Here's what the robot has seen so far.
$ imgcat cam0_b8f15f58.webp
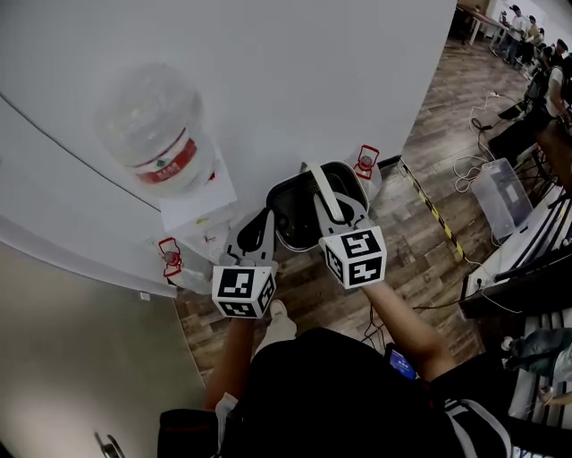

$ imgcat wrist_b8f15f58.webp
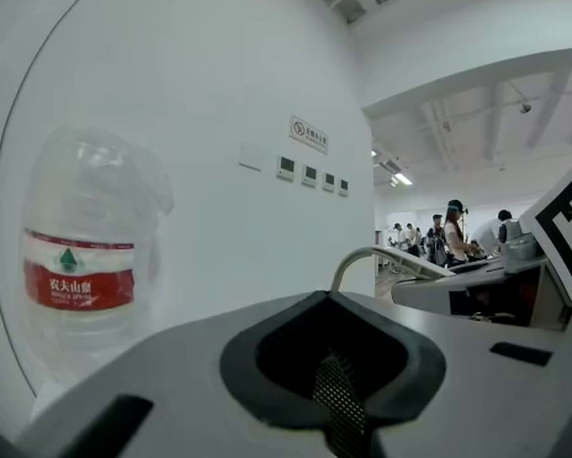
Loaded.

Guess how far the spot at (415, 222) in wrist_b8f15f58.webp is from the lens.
Close to 3866 mm.
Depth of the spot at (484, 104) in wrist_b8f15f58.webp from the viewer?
About 1535 mm.
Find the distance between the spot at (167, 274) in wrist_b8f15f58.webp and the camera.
Close to 493 mm.
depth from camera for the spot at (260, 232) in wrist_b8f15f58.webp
676 mm, roughly.
